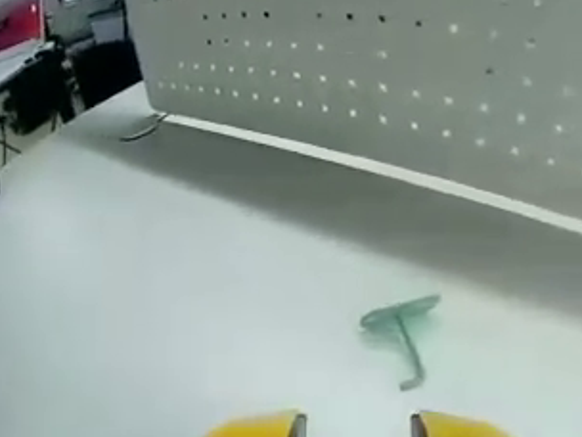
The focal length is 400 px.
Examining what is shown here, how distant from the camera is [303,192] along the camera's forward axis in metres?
0.319

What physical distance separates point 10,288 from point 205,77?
273mm

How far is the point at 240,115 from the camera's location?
0.391 metres

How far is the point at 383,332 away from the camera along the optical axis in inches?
8.20

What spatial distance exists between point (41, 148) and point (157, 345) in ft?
1.441

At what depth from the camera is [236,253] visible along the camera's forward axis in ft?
0.901

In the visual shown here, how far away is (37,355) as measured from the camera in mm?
224

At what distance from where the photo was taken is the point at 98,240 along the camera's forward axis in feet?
1.020

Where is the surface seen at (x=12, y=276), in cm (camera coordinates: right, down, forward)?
(-24.7, 4.9, 29.1)

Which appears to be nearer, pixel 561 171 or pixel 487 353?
pixel 487 353

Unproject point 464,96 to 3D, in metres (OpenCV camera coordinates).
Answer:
(0.113, -0.082, 0.243)

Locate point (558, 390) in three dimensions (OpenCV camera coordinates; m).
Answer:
(0.131, 0.087, 0.157)

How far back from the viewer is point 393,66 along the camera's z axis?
26.3 centimetres

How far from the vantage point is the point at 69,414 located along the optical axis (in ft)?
0.620

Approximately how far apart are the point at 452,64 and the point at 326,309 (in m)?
0.174

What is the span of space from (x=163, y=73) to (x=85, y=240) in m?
0.216

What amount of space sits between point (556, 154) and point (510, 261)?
7.9 cm

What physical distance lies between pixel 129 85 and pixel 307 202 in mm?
2399

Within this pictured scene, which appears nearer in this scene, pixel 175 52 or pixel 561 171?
pixel 561 171

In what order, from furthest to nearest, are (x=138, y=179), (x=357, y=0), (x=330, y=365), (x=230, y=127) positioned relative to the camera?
(x=230, y=127) > (x=138, y=179) > (x=357, y=0) > (x=330, y=365)

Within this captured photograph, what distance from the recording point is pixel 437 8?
21.8 centimetres

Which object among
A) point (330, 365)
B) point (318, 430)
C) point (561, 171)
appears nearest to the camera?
point (318, 430)

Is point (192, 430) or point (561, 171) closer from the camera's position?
point (192, 430)
